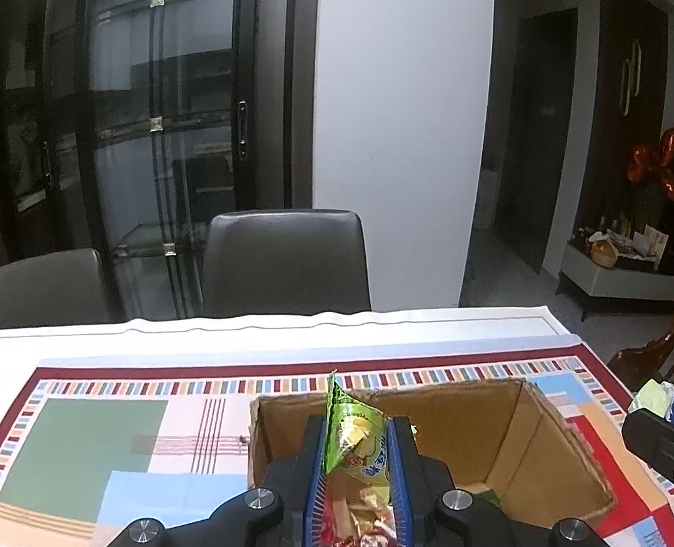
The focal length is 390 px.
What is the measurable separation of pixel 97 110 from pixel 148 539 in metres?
1.629

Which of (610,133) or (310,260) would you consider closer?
(310,260)

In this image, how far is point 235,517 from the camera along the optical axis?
6.6cm

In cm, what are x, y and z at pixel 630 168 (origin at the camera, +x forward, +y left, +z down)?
(193.4, -189.9, -78.4)

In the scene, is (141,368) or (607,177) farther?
(607,177)

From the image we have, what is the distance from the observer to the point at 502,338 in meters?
0.614

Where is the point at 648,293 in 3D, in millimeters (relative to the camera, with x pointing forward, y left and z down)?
(1941, -2051, 46)

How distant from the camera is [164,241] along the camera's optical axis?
4.820 ft

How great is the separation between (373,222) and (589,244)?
1.535 meters

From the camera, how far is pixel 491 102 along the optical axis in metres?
3.092

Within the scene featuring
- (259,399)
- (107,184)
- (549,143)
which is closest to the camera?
(259,399)

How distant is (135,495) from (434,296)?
1340 mm

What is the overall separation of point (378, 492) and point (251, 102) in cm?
128.6

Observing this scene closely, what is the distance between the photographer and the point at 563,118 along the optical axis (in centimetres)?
228.5

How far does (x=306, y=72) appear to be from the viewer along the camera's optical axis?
3.724 feet

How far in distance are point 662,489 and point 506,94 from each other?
11.509ft

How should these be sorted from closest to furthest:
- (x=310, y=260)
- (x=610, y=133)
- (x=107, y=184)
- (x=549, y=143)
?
(x=310, y=260) → (x=107, y=184) → (x=610, y=133) → (x=549, y=143)

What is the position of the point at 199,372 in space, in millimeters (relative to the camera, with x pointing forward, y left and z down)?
(525, 204, 140)

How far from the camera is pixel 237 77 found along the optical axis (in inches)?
47.24

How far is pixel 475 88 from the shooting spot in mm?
1168

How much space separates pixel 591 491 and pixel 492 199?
355.6 centimetres

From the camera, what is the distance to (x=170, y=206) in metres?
1.408

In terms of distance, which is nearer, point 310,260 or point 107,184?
point 310,260
